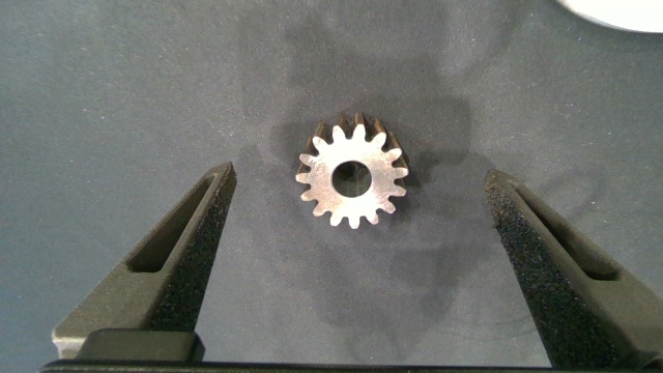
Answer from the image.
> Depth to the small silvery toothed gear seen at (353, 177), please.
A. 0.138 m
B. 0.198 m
A.
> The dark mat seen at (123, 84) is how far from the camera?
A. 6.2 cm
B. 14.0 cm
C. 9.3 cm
B.
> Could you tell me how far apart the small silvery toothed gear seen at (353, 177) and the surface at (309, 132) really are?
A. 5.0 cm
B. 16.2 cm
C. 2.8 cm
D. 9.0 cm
C.
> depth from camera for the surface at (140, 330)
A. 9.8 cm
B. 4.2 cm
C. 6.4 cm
C.
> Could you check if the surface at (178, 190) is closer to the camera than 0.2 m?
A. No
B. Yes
B.
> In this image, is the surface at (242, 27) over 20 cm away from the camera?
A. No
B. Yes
A.
